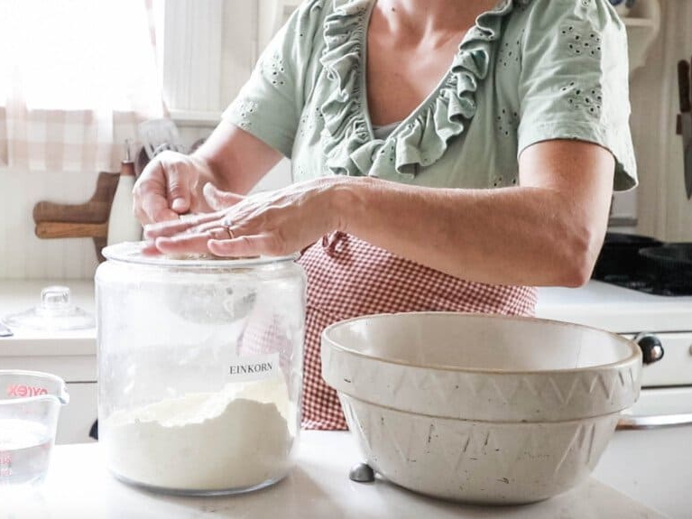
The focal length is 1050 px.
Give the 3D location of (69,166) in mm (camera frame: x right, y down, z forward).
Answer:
(-563, -190, 2136)

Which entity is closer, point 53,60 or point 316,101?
point 316,101

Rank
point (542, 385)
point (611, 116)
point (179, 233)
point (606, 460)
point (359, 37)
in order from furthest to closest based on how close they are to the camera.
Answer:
point (606, 460)
point (359, 37)
point (611, 116)
point (179, 233)
point (542, 385)

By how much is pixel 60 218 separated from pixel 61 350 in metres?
0.54

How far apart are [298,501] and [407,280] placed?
0.42 m

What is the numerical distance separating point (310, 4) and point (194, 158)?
0.88ft

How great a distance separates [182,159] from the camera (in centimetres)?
131

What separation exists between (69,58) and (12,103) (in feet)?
0.49

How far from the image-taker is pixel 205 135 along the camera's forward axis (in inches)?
88.8

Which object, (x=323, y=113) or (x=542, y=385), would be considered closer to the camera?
(x=542, y=385)

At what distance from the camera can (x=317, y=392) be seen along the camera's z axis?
116 cm

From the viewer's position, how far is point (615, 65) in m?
1.21

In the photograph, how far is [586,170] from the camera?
44.2 inches

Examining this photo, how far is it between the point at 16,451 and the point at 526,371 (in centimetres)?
40

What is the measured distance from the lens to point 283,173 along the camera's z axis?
226 cm

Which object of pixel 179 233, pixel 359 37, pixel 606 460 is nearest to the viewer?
pixel 179 233

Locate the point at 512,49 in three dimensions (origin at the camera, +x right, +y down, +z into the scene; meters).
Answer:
(0.19, -0.25, 1.23)

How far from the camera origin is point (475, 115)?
1.24 meters

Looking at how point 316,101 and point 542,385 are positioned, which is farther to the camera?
point 316,101

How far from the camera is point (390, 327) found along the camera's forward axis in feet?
3.15

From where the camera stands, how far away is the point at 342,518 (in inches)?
31.1

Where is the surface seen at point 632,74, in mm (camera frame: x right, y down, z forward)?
(692, -448, 2537)

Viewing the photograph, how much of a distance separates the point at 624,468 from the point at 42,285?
1.20 m
